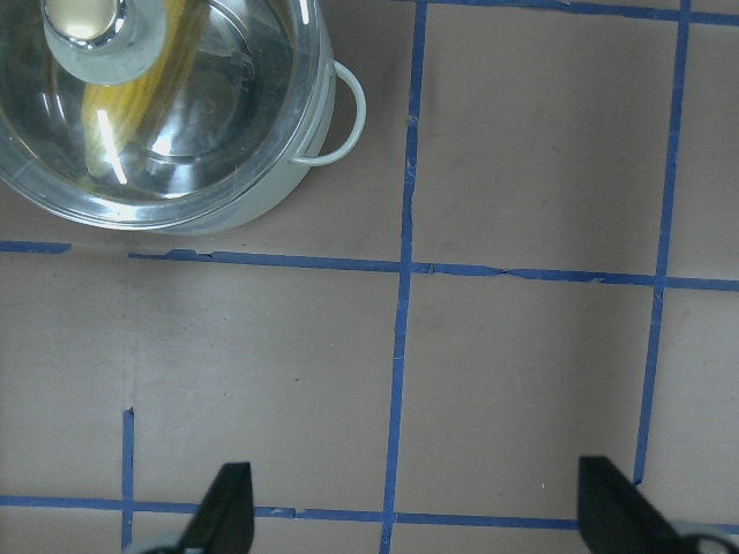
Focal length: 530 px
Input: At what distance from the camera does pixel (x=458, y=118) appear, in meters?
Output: approximately 0.476 m
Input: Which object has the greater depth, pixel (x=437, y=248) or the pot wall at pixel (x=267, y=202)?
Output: pixel (x=437, y=248)
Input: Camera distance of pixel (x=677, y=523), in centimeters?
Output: approximately 51.3 cm
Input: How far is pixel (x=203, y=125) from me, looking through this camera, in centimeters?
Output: approximately 43.0 cm
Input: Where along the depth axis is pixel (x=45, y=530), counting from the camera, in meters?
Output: approximately 0.499 m
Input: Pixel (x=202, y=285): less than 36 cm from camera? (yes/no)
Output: no
